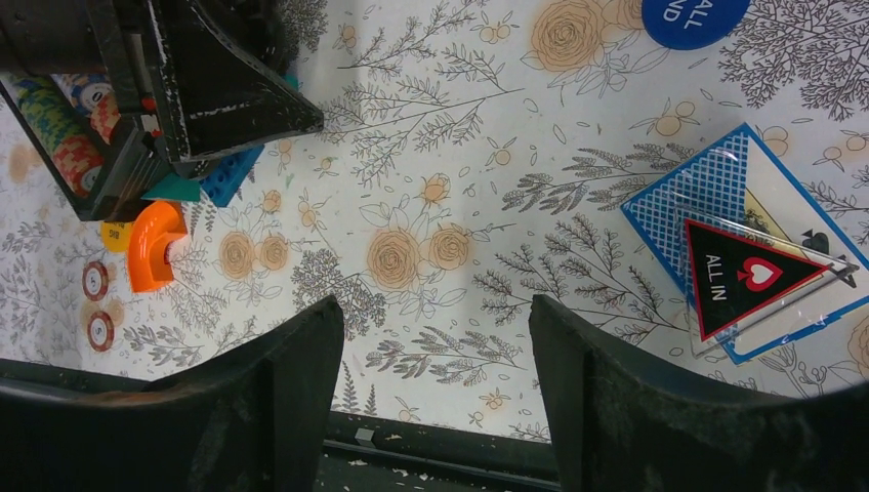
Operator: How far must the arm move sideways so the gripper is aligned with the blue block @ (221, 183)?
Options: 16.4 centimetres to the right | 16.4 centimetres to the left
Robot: 16.4 centimetres to the left
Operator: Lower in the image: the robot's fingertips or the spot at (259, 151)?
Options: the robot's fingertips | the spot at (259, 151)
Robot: the robot's fingertips
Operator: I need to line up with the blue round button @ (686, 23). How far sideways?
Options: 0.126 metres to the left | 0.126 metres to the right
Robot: 0.126 metres to the right
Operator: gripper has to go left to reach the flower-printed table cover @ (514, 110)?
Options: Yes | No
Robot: No
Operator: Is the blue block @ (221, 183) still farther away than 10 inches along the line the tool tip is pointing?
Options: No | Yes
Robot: No
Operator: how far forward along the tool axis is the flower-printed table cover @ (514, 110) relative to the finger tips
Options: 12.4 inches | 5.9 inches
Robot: 5.9 inches
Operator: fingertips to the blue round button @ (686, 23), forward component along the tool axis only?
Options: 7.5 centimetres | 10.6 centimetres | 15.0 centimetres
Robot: 15.0 centimetres
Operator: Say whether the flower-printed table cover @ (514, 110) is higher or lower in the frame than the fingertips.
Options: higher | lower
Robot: higher
